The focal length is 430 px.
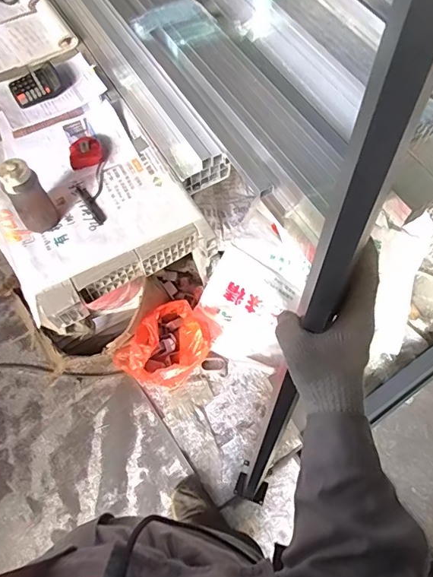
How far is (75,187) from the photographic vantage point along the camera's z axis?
3.519 ft

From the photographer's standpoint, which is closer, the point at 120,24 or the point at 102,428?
the point at 120,24

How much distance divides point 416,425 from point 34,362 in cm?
129.0

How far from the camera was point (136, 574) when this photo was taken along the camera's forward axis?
0.953 feet

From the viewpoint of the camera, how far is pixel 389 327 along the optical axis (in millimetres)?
1475

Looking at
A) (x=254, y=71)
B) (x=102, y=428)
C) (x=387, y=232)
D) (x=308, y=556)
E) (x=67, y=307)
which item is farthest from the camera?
(x=387, y=232)

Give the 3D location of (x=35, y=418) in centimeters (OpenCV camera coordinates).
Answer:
(-58.9, 42.2, 141.9)

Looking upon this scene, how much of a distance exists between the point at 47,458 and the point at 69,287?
2.289 ft

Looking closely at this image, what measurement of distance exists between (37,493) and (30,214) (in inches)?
34.31

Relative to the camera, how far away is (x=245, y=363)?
1475 mm

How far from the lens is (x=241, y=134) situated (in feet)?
3.830

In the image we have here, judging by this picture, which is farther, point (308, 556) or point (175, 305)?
point (175, 305)

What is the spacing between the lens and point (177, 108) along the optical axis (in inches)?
45.44

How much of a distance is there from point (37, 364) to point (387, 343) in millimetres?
1194

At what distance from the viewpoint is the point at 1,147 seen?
1108 millimetres

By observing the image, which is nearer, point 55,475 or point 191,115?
point 191,115

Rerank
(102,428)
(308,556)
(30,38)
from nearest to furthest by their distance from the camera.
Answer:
(308,556) < (30,38) < (102,428)

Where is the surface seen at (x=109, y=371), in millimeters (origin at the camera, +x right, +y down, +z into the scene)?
(-361, 278, 1464)

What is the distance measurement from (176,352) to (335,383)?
1086 mm

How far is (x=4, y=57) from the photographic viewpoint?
1197mm

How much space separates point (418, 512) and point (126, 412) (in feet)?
3.106

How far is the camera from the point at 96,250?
3.345ft

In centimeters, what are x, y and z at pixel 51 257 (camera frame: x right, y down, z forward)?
(-38.4, -7.3, 101.1)
